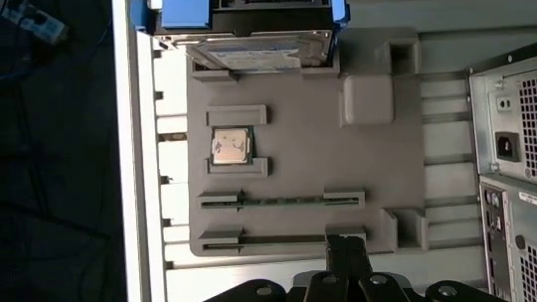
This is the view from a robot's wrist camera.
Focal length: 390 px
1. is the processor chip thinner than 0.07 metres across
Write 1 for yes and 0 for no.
1
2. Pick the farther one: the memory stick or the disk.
The memory stick
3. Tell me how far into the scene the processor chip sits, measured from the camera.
0.353 metres
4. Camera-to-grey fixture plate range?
0.364 metres
